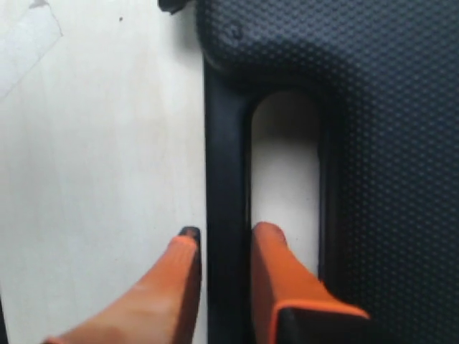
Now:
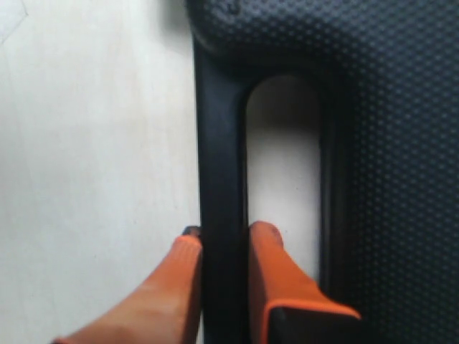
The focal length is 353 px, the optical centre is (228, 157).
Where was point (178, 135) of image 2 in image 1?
[195, 146]
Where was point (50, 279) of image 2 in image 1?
[73, 280]
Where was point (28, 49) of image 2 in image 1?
[61, 66]
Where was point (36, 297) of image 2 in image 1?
[60, 296]
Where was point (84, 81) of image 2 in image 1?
[111, 96]
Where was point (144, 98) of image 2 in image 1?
[165, 112]
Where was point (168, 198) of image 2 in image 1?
[185, 205]
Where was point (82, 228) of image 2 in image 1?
[104, 232]
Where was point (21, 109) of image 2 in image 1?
[53, 120]
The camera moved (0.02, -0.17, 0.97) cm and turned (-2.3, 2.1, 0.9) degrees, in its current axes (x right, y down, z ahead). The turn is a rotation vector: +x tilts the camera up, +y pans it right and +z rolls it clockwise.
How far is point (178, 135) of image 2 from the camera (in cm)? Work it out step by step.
Match in image 1: (195, 146)
Lens distortion: small
Corrected for the turn = (195, 146) rotated by (2.3, -2.1, -0.9) degrees = (182, 132)
Shift in x = 182 - 178 = 4 px, too small to triangulate
Depth ≈ 13.6 cm
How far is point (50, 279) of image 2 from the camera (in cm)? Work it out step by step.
Match in image 1: (73, 280)
Lens distortion: small
Corrected for the turn = (73, 280) rotated by (2.3, -2.1, -0.9) degrees = (61, 269)
Shift in x = 61 - 50 = 11 px
Pixels from centre = 61 - 228 = -167 px
Depth = (focal length × move right - pixels from centre × move ahead) / shift = (353 × 0.02 - (-167) × 0.97) / 11 = (7.06 - (-161.99)) / 11 = 169.05 / 11 = 15.4 cm
